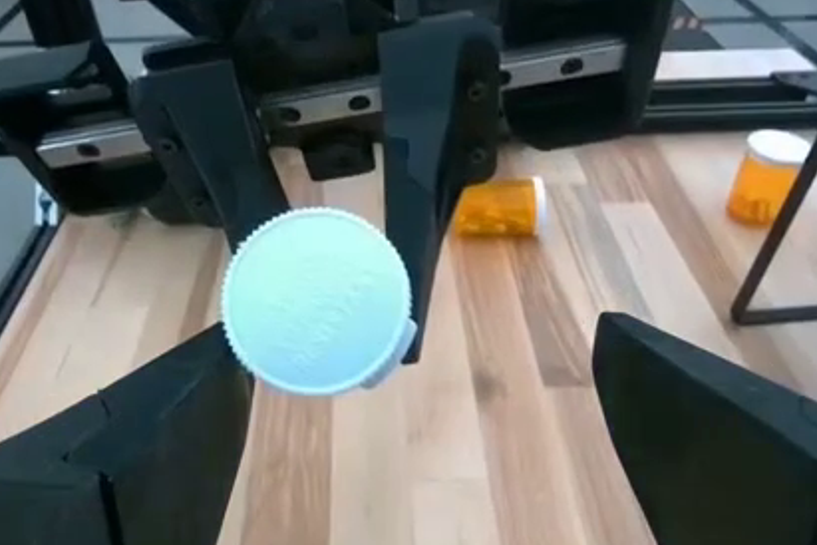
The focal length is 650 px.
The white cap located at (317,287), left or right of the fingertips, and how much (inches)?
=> left: 0.7 in
